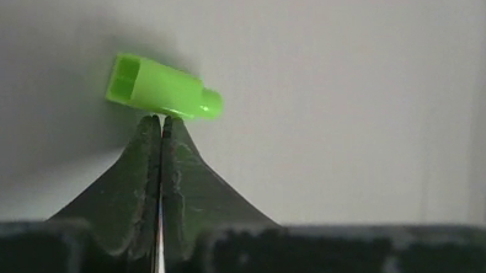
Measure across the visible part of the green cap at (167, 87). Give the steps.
Actual size ≈ 1.2 cm
Edge pixels: (161, 112), (173, 68)
Size in pixels = √((173 − 161)² + (112 − 68)²) = 46 px
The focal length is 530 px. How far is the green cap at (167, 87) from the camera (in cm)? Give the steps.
Depth = focal length × actual size ÷ size in pixels = 530 × 1.2 ÷ 46 = 13.8 cm
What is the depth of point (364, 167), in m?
0.238
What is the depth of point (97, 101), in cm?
13.9
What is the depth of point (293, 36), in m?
0.190
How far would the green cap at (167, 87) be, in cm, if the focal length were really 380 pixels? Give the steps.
Depth = focal length × actual size ÷ size in pixels = 380 × 1.2 ÷ 46 = 9.9 cm
